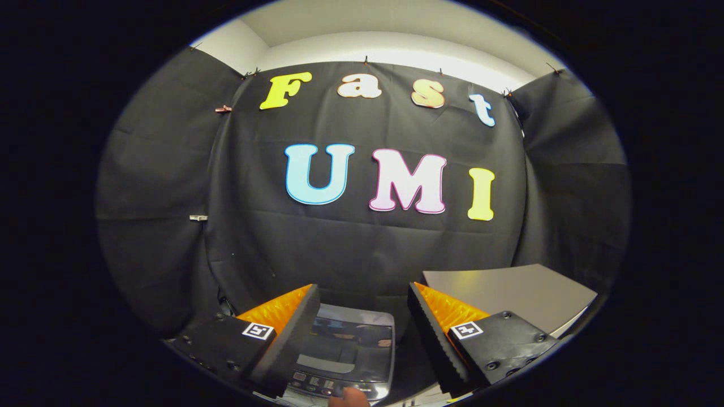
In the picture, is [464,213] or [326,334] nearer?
[326,334]

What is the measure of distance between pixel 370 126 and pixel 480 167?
2.022ft

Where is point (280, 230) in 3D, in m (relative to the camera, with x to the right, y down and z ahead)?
(-0.391, 0.101, 0.773)

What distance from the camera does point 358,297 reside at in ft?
2.627

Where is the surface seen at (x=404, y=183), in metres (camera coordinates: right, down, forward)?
(0.171, -0.141, 0.807)

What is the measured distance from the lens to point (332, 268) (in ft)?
2.602

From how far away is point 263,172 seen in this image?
767 mm

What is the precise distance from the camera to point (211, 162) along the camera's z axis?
0.711 metres

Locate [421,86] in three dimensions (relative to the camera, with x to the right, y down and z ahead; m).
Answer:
(0.318, -0.825, 0.795)

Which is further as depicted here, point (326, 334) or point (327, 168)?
point (327, 168)

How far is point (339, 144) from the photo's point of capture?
0.786m

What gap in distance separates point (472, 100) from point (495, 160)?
1.544 ft

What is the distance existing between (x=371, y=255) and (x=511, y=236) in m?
0.793

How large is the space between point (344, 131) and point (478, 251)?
0.952 metres

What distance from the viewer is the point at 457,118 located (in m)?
0.808

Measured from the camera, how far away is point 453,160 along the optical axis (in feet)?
2.678

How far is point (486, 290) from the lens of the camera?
27.1 cm

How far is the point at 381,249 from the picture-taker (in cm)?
80.5

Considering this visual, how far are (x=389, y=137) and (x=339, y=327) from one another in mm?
875

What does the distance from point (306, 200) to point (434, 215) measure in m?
0.585

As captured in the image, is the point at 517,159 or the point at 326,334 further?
the point at 517,159
